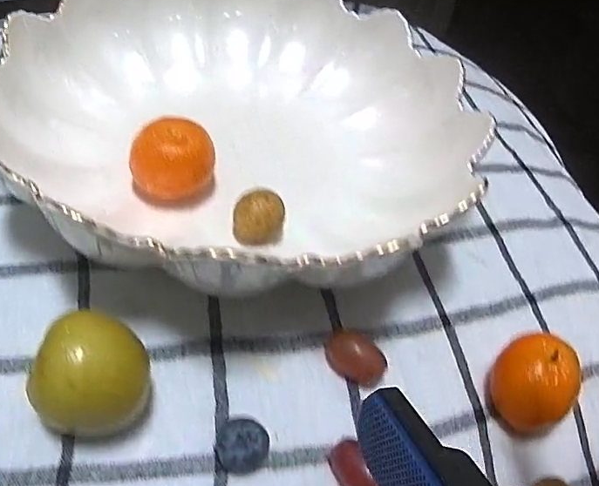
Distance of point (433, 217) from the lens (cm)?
25.1 cm
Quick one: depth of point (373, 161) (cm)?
32.7 cm
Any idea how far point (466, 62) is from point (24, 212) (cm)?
40.5 cm
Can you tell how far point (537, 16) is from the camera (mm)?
654 mm
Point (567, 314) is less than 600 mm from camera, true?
yep
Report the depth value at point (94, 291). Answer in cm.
23.7 cm
